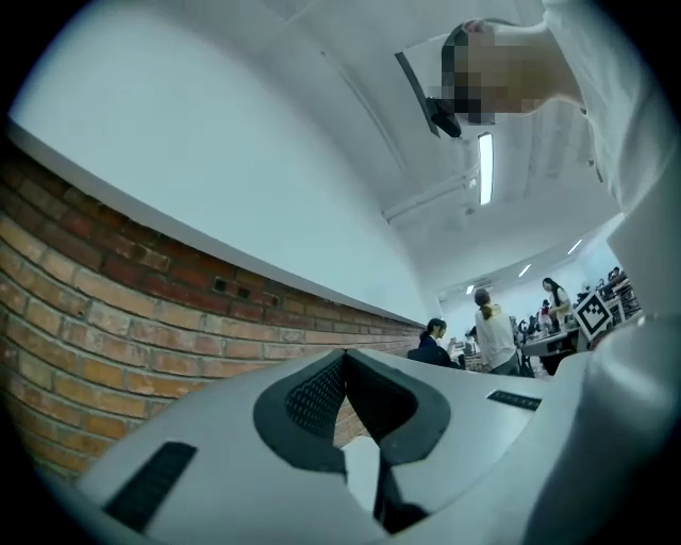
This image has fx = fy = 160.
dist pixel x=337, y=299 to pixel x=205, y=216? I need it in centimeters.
57.1
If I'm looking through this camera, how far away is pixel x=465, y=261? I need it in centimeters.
254.5
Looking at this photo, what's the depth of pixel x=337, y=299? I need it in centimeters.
71.3
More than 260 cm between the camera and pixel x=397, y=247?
No.
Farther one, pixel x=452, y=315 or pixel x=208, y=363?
pixel x=452, y=315
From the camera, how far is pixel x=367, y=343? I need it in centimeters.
92.8
